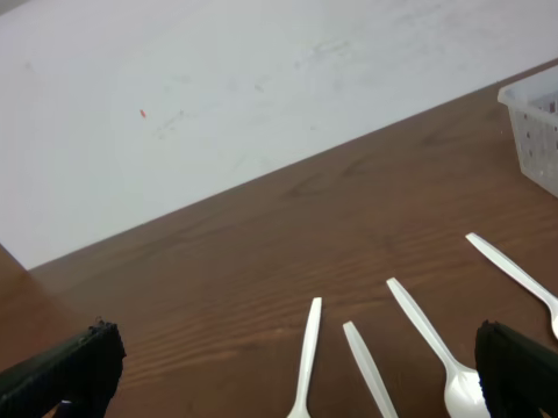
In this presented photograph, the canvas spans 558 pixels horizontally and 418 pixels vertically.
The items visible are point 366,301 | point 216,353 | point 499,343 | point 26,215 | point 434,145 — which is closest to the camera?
point 499,343

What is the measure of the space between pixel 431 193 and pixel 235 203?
0.293 meters

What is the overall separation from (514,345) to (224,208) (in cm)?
52.7

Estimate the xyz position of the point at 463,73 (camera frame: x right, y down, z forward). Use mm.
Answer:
(272, -200, 543)

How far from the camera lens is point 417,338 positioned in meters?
0.269

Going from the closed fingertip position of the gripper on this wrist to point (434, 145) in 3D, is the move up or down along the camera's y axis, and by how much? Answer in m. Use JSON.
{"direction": "up", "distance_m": 0.117}

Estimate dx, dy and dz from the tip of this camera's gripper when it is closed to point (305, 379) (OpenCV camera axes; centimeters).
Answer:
(1.7, 9.3, 18.4)

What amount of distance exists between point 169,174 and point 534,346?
0.587 meters

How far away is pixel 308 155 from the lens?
0.599 meters

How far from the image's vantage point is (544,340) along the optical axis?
0.230 m

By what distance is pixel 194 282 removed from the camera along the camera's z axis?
17.67 inches

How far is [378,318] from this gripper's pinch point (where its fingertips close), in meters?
0.224

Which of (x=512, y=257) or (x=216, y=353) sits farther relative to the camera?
(x=216, y=353)

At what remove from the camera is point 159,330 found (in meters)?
0.402

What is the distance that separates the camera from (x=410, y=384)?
0.799ft

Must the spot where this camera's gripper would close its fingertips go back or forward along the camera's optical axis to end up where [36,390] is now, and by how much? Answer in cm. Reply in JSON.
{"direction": "back", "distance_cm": 2.6}

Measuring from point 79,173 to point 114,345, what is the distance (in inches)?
23.02

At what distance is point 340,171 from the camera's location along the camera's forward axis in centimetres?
53.2

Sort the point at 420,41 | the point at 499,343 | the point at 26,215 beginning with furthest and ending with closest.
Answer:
the point at 26,215 > the point at 420,41 > the point at 499,343

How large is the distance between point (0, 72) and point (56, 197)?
19.6 cm

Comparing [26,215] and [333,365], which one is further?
[26,215]

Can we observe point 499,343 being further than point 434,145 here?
No

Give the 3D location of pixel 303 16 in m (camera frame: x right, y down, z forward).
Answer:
(0.033, -0.256, 0.499)

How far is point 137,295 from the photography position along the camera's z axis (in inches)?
18.83

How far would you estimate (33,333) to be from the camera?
19.85 inches

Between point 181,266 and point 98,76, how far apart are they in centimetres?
29.3

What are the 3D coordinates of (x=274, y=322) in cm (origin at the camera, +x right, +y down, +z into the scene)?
(-0.4, 10.3, 34.2)
